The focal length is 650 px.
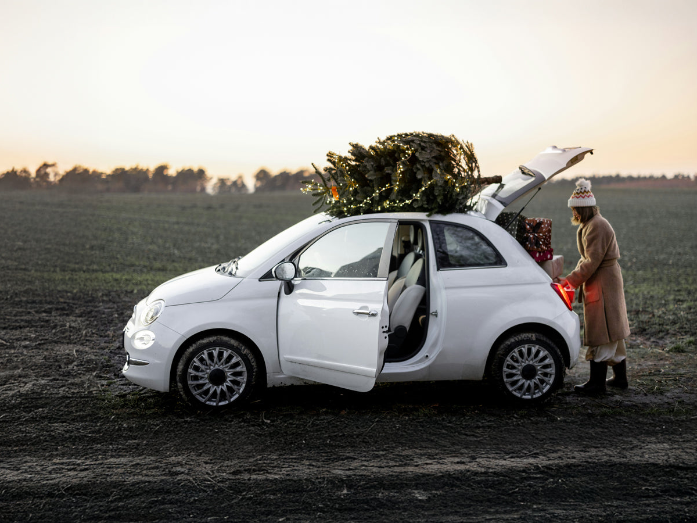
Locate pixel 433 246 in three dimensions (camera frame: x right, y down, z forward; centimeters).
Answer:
(77, -14, 609)

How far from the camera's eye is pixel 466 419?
5837 mm

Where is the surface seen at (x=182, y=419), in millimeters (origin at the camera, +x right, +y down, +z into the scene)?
(-1437, 1367, 5525)

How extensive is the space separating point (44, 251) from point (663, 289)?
19898 mm

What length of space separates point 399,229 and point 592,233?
1.84 metres

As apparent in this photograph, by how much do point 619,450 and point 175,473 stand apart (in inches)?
133

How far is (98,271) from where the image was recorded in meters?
18.0

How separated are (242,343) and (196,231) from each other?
1267 inches

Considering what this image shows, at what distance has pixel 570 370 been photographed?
786 centimetres

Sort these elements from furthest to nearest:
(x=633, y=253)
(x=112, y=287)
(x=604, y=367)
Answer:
(x=633, y=253)
(x=112, y=287)
(x=604, y=367)

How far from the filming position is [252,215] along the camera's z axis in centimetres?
5337

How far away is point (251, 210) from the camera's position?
5973 centimetres

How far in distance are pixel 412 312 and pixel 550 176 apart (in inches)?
75.0

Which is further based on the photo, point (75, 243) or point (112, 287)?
point (75, 243)

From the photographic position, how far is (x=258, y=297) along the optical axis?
5671 millimetres

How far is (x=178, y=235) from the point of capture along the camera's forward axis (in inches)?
1318

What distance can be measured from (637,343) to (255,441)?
6511mm

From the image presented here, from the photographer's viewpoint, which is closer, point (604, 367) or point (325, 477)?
point (325, 477)

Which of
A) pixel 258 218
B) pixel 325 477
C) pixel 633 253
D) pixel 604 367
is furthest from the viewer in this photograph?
pixel 258 218

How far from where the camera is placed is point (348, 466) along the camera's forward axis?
4.74 m

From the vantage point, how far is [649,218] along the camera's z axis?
52.8m

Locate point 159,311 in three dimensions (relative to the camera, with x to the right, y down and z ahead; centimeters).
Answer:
(-167, 45, 565)

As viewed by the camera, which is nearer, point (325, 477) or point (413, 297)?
point (325, 477)
